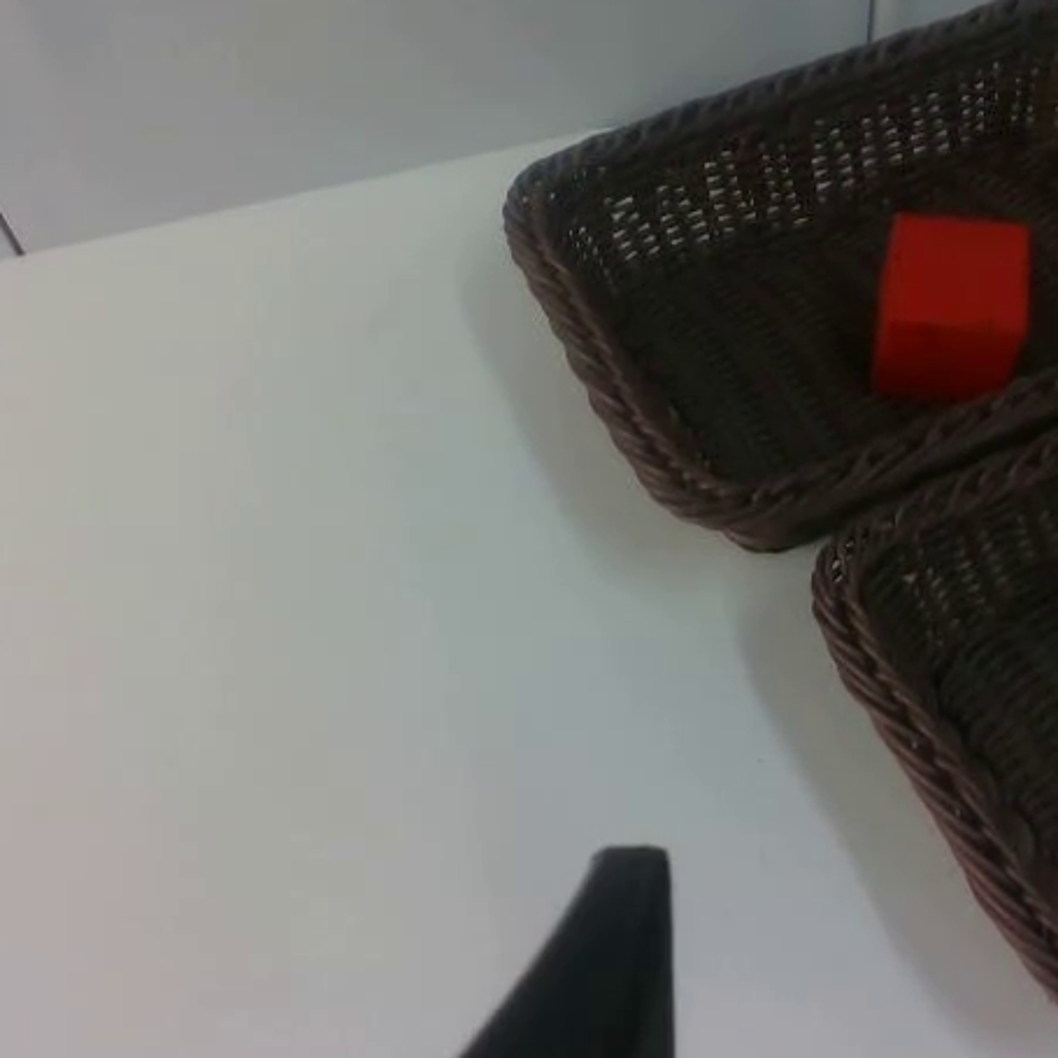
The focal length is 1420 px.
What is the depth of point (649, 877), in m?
0.132
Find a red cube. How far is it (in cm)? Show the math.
Position in the image: (956, 282)
Edges: (944, 398), (963, 220)
Size in pixels = sqrt((963 - 944)^2 + (398 - 220)^2) = 179 px
True size ≈ 6.5 cm
Depth = focal length * true size / size in pixels = 1420 * 6.5 / 179 = 51.6 cm
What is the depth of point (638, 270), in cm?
58.5
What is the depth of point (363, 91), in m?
0.616
